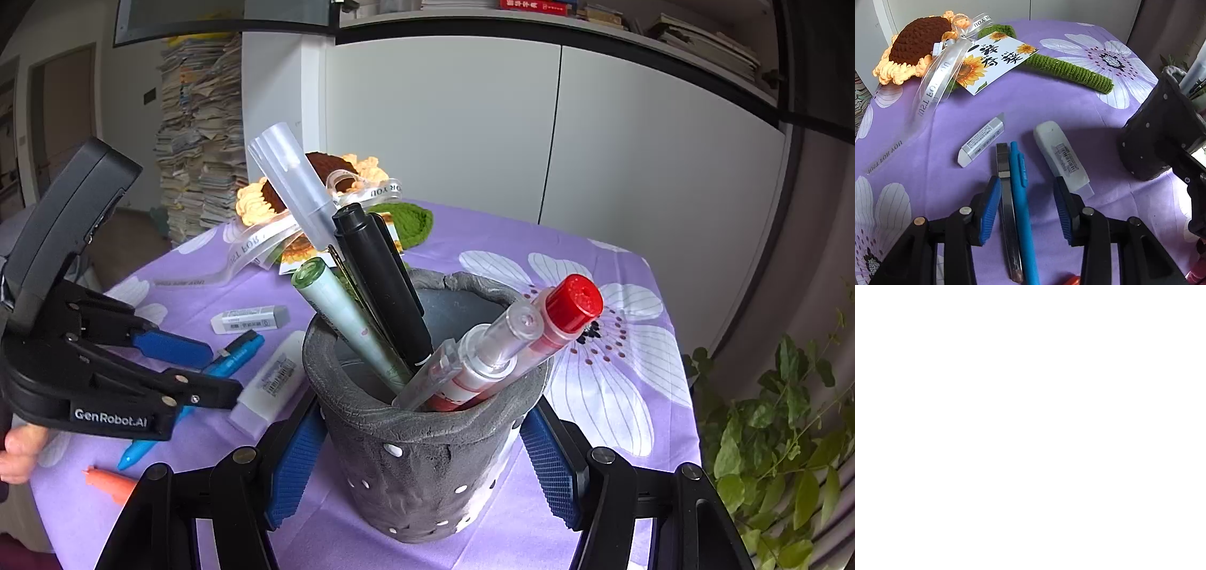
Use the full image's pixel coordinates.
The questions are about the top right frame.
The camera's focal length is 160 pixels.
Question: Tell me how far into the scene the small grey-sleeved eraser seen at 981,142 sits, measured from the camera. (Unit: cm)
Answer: Somewhere near 14 cm.

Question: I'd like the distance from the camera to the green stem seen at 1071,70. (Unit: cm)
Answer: Roughly 18 cm from the viewpoint.

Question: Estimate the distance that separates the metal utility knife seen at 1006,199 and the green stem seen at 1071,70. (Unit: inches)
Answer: My estimate is 7 in.

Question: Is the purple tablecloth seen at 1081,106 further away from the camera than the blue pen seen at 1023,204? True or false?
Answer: True.

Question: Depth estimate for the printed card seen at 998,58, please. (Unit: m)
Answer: About 0.18 m from the camera.

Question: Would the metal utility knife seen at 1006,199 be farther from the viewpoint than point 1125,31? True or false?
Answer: False.

